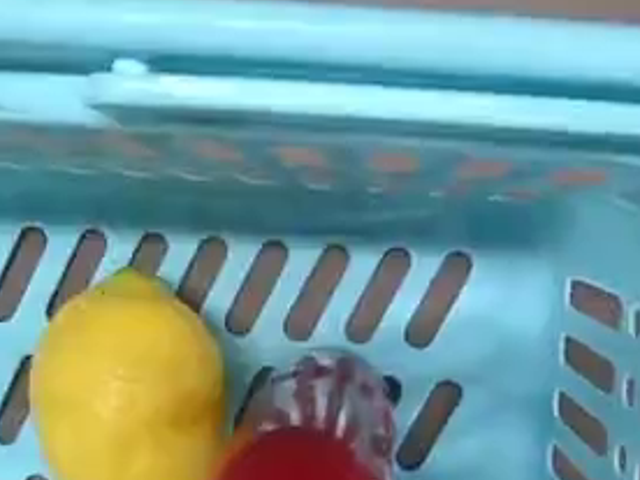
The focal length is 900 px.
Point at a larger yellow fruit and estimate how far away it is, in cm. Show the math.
Location: (126, 367)
Opposite edges: (54, 478), (205, 327)
Apparent size = √((205 - 54)² + (478 - 327)²) = 214 px
Physical size ≈ 6.8 cm
Depth = focal length · physical size / apparent size = 900 · 6.8 / 214 = 28.6 cm
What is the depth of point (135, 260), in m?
0.326
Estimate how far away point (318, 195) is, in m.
0.315
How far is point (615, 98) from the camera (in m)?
0.139
